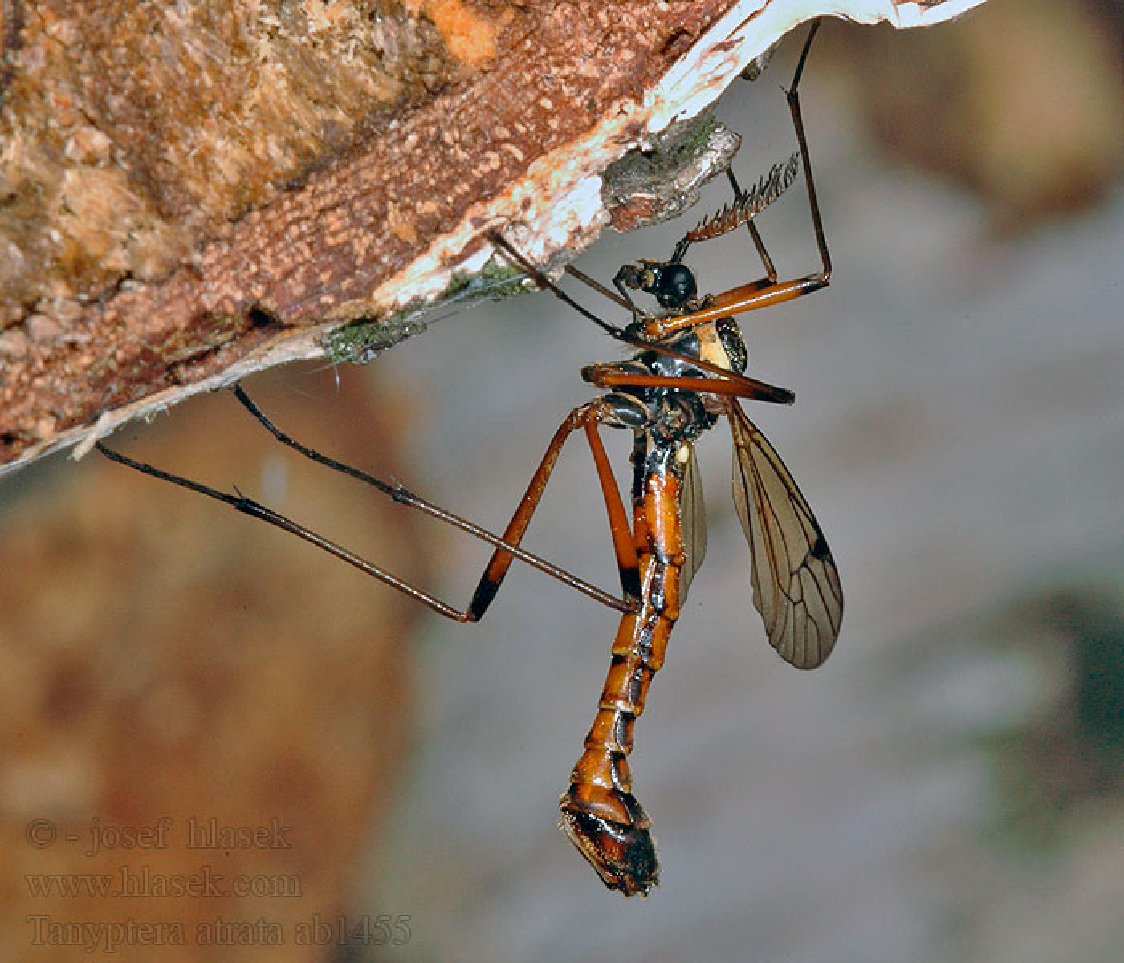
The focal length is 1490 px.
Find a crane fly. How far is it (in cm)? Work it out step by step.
Pixel: (663, 499)
Opposite edges: (567, 833), (811, 31)
Apparent size = √((811 - 567)² + (833 - 31)²) = 838 px
Real size ≈ 2.4 cm
Distance = focal length · real size / apparent size = 1490 · 2.4 / 838 = 4.3 cm
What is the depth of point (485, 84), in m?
0.03
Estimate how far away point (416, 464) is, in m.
0.06
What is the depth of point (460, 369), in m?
0.06
